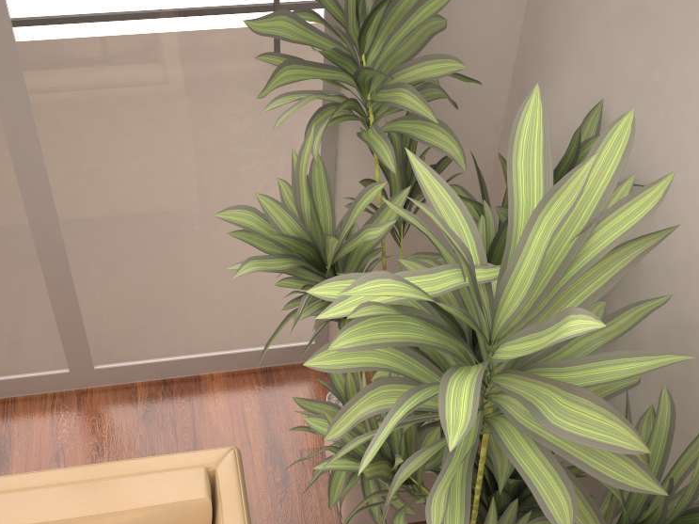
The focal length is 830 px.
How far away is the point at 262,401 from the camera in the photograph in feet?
11.2

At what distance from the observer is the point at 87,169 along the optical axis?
2.76 meters

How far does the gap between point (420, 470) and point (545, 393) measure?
62 centimetres

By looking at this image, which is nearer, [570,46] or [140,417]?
[570,46]

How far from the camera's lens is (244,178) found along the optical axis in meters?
2.92

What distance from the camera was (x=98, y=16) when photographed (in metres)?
2.45

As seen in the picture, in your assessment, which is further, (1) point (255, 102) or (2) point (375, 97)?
(1) point (255, 102)

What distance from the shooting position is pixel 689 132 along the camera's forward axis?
6.41 feet

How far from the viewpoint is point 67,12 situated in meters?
2.42

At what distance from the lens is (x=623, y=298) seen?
2289 mm

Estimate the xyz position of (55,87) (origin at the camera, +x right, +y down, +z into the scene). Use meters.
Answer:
(-0.91, -0.53, 2.56)

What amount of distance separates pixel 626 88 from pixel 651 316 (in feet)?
1.92

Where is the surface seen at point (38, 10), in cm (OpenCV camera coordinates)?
(-89, -72, 240)

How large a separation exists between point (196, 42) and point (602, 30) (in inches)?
46.1

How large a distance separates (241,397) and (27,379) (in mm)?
872

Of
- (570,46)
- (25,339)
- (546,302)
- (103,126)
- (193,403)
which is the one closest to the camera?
(546,302)

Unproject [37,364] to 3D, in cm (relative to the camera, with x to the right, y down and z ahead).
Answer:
(-126, 41, 326)

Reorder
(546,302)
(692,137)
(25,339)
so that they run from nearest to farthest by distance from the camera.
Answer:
(546,302) < (692,137) < (25,339)

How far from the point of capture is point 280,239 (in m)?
1.95

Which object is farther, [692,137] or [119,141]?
[119,141]

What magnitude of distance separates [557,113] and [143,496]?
64.6 inches

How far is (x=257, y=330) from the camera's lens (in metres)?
3.40

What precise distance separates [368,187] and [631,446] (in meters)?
1.08
